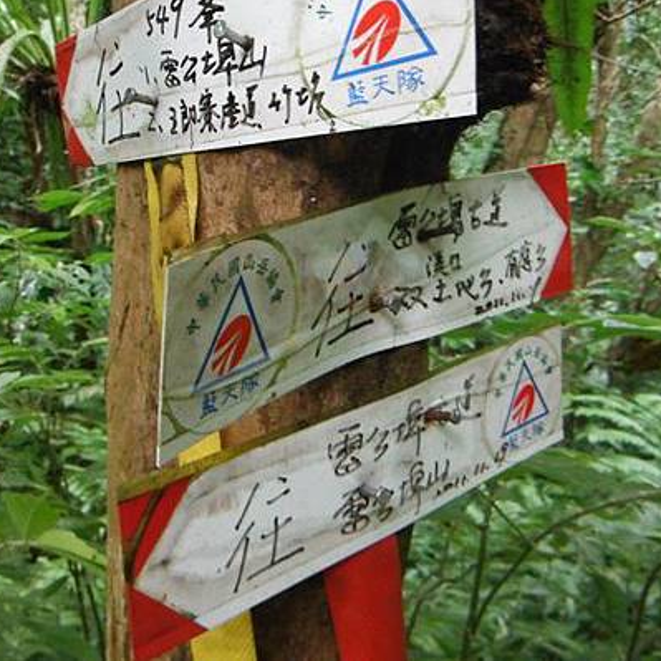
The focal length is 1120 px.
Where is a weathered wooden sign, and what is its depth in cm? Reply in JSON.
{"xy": [335, 487], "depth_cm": 65.5}
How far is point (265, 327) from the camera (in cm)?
62.3
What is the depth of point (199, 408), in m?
0.604
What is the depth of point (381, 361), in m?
0.687
